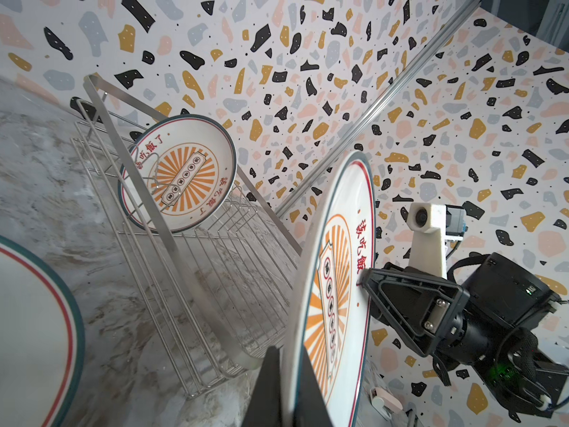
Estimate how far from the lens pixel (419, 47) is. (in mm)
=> Around 843 mm.
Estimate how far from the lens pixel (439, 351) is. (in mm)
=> Around 280 mm.
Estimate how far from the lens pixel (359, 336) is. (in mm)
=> Around 211 mm.
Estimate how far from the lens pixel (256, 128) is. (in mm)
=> Around 709 mm.
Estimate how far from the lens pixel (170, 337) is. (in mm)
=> Around 274 mm.
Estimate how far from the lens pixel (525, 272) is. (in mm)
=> Around 250 mm.
